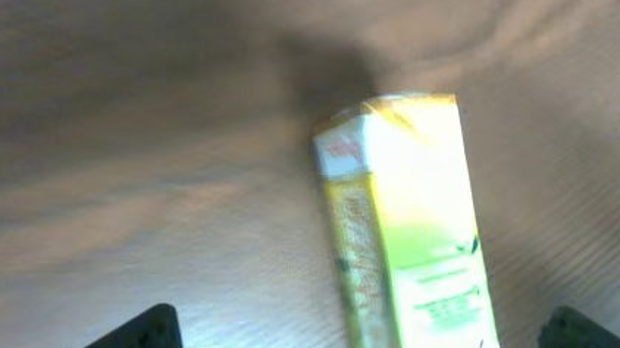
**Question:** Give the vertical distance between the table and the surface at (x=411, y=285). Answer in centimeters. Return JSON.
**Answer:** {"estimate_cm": 5.6}

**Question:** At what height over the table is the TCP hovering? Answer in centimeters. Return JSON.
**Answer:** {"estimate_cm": 10.4}

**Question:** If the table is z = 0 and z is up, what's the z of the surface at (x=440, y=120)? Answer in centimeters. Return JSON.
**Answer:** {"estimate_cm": 5.5}

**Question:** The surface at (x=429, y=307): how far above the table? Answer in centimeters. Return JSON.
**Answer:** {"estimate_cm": 5.6}

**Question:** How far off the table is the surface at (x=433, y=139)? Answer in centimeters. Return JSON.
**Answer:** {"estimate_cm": 5.5}

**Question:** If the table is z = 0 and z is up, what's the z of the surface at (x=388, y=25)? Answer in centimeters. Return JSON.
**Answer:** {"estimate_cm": 0.0}

